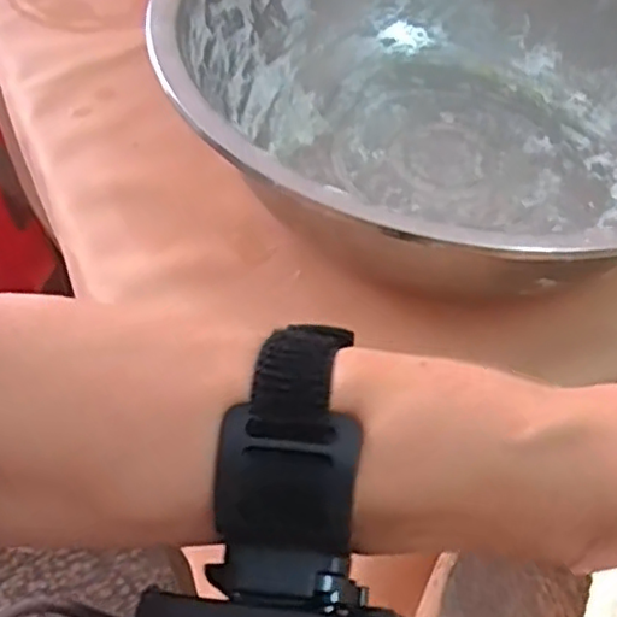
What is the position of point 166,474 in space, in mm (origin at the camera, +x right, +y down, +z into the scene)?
(-36, 42, 198)

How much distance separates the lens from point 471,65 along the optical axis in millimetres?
546

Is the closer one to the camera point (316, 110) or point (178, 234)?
point (178, 234)

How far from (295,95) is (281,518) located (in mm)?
379

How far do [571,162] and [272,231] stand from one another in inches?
8.10

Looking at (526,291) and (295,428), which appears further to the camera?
(526,291)

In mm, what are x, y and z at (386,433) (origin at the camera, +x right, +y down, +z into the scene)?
(20, 32, 194)

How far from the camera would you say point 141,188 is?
0.455 meters

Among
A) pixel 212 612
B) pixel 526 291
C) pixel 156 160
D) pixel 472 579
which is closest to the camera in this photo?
pixel 212 612

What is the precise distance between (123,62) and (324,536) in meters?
0.423

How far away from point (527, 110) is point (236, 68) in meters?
0.202

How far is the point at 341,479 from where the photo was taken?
19.3 cm

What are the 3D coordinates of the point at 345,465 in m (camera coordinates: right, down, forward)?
(0.009, 0.039, 0.192)

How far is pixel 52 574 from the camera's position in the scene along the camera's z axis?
102.8 cm

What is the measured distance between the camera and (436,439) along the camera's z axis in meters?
0.190

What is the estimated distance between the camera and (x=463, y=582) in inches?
11.17

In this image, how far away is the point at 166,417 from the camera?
0.198 metres

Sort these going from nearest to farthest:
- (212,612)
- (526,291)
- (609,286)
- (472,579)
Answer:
(212,612), (472,579), (526,291), (609,286)

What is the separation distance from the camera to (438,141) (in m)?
0.496

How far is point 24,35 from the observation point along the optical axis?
55.0cm

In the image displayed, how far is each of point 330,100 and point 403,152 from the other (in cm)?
7.0

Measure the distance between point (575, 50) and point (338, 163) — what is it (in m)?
0.203

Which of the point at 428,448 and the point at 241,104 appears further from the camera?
the point at 241,104
